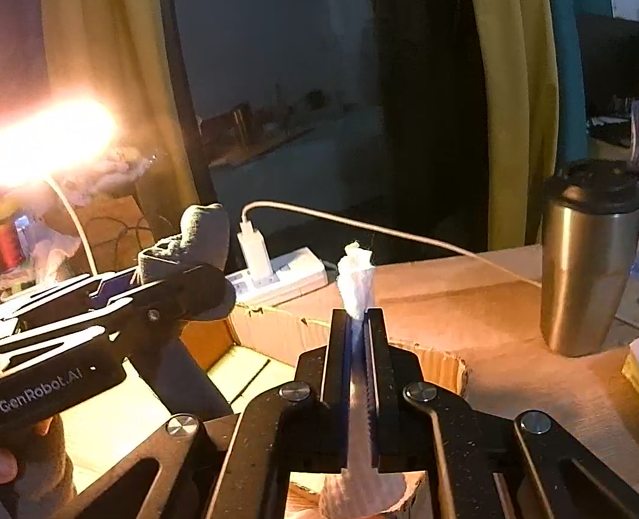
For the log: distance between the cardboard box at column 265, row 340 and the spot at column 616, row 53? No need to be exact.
Roughly 148 cm.

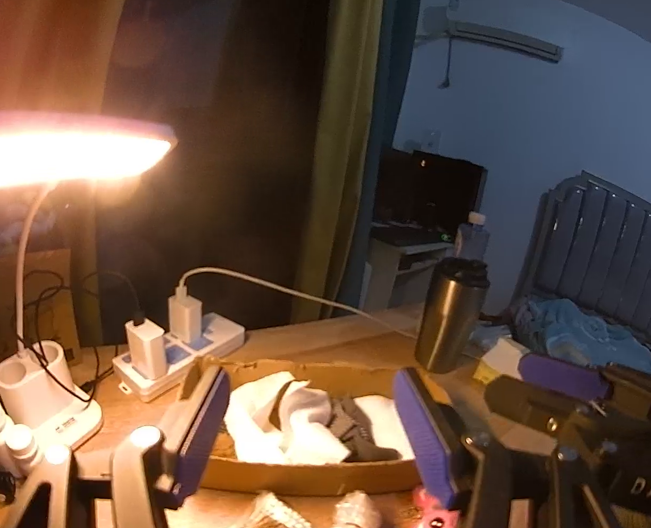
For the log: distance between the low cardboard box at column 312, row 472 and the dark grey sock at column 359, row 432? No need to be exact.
Roughly 9 cm.

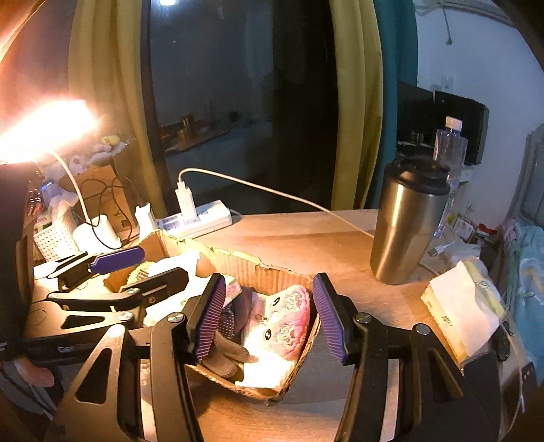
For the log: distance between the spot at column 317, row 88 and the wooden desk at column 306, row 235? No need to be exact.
Roughly 63 cm.

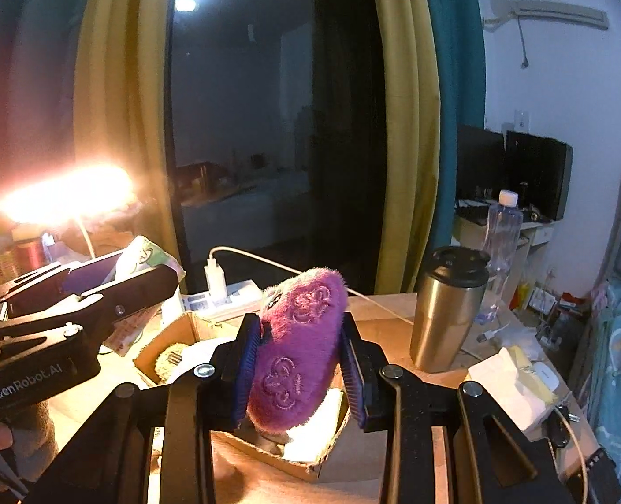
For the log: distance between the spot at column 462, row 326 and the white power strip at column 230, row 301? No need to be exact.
Roughly 38 cm.

